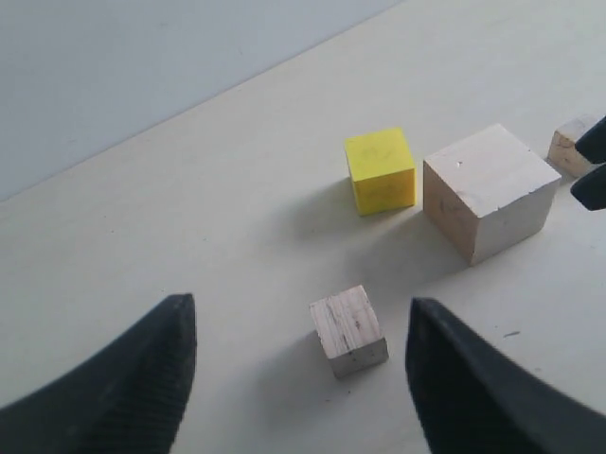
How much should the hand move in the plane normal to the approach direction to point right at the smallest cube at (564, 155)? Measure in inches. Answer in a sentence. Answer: To center the smallest cube at (564, 155) on the tool axis, the gripper moves 10.3 inches right and 1.8 inches down.
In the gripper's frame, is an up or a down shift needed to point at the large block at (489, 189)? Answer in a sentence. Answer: In the end effector's frame, pointing straight at the large block at (489, 189) requires the gripper to move down.
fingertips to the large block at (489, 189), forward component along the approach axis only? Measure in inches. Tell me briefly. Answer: About 10.6 inches along the axis.
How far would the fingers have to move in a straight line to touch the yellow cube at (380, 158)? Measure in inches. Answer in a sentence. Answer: The fingertips are 14.1 inches from the yellow cube at (380, 158).
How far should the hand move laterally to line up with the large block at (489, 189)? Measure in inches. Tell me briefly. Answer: Roughly 6.1 inches right for the large block at (489, 189).
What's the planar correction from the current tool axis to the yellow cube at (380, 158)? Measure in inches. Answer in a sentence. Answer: The in-plane displacement from the gripper axis to the yellow cube at (380, 158) amounts to 3.0 inches right and 1.8 inches down.
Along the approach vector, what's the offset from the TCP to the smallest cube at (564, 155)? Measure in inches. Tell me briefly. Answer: 14.1 inches along the approach axis.
